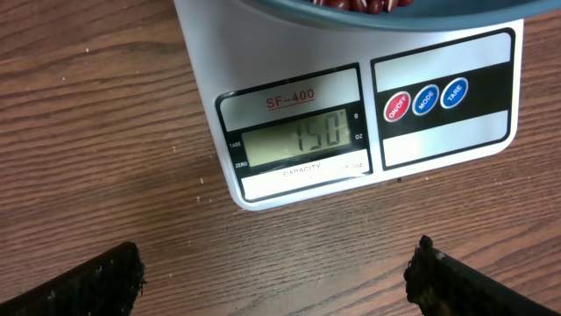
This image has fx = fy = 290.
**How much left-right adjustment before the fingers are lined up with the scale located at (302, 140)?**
Right 0.011 m

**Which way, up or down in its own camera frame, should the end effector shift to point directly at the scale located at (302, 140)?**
Up

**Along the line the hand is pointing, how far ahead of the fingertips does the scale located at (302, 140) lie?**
0.059 m

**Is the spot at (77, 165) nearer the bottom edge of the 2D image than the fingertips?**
No

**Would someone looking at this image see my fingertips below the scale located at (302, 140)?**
Yes

